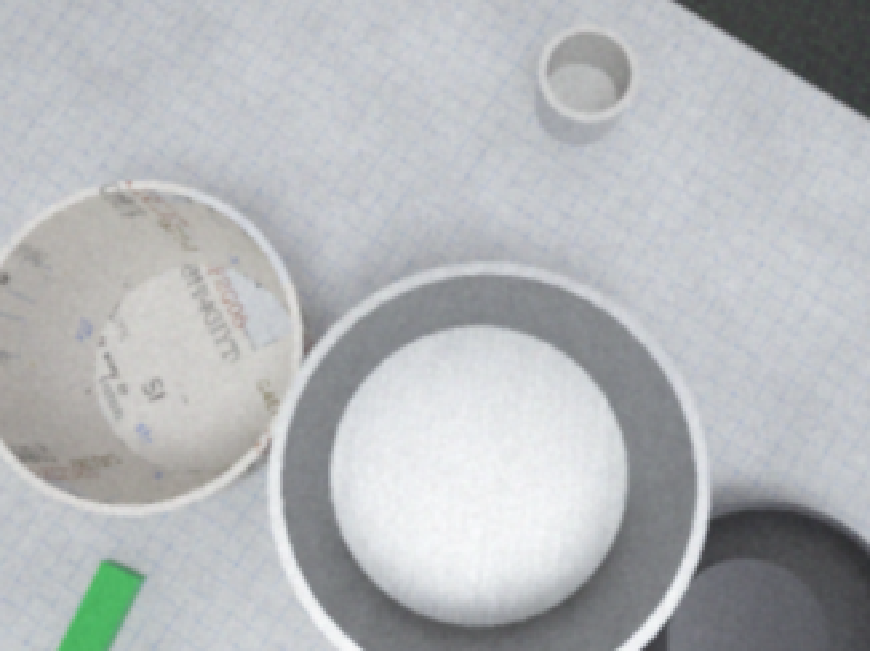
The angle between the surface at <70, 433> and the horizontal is 81°.
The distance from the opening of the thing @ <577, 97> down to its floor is 3.3 cm.
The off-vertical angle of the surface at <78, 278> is 8°.
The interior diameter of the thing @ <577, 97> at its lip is 3.8 cm.
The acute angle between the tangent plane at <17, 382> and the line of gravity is 3°.
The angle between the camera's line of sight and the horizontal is 82°.
